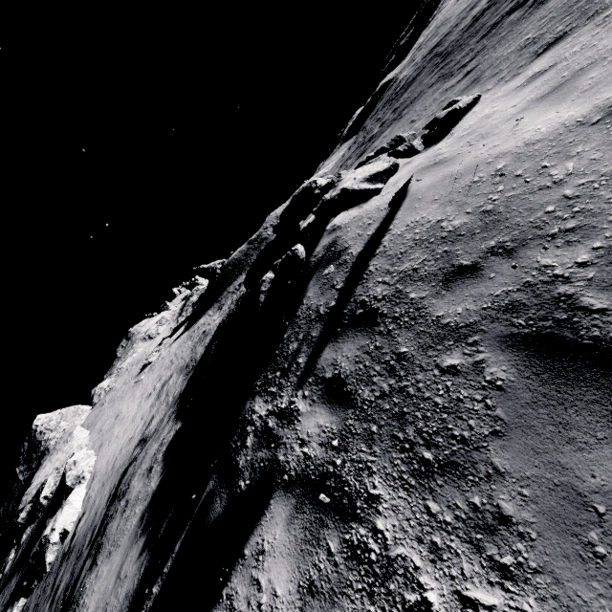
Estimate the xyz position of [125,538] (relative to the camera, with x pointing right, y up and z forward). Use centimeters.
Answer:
(-395, -510, 670)

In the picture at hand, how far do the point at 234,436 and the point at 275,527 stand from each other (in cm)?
179

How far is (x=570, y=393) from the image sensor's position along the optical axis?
2100mm

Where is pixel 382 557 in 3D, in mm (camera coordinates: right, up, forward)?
(584, -1929, 2352)

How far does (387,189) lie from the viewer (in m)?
6.11

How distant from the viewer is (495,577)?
1.88 meters

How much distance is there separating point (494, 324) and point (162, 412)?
66.3ft

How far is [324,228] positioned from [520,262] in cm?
503

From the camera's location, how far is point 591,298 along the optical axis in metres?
2.30

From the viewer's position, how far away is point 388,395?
3230 millimetres

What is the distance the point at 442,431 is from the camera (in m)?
2.61

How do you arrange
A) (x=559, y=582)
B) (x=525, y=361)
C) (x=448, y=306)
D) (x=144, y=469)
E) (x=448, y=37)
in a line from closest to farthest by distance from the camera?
1. (x=559, y=582)
2. (x=525, y=361)
3. (x=448, y=306)
4. (x=144, y=469)
5. (x=448, y=37)

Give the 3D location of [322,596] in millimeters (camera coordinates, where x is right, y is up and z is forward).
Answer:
(133, -2310, 2436)

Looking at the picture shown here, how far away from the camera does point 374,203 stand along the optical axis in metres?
6.09

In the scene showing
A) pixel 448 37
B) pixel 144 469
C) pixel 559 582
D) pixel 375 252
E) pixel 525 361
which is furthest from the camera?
pixel 448 37

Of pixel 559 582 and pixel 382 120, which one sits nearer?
pixel 559 582

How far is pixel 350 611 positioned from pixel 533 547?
137 cm

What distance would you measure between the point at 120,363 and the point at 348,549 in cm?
5873

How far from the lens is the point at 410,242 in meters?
4.33

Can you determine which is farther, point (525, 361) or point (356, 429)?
point (356, 429)

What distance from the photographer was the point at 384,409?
10.4 ft

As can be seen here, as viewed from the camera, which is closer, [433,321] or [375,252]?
[433,321]

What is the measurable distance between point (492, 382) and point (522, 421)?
1.17 feet
